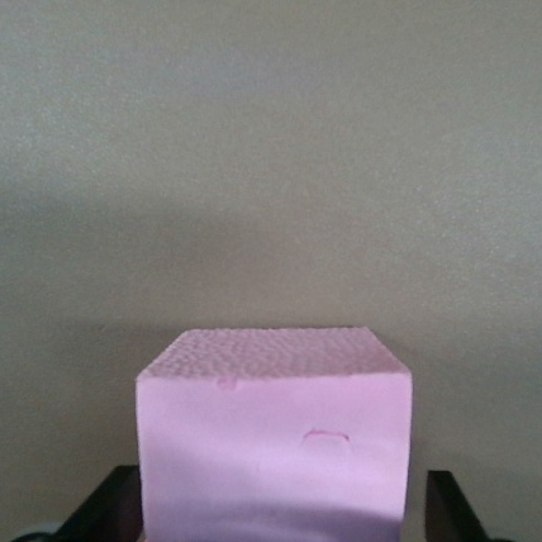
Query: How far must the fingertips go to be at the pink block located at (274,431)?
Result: 70 mm
